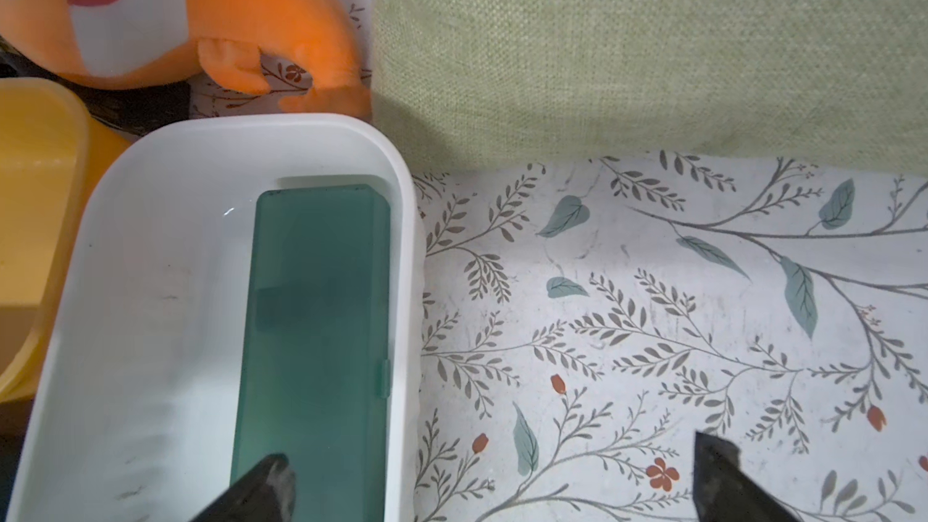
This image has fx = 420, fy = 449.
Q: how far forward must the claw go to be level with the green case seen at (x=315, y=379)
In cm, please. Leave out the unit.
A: 8.9
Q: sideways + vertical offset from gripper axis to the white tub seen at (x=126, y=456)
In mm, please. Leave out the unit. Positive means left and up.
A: [198, -105]
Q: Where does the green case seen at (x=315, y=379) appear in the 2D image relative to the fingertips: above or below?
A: above
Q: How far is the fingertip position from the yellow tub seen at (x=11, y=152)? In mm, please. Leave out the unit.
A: 391
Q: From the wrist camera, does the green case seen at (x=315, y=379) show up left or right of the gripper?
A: left
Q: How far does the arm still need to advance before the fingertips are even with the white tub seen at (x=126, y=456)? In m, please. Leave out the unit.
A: 0.086
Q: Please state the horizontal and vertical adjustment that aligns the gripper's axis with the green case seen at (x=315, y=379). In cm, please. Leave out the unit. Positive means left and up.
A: [8.8, -5.6]
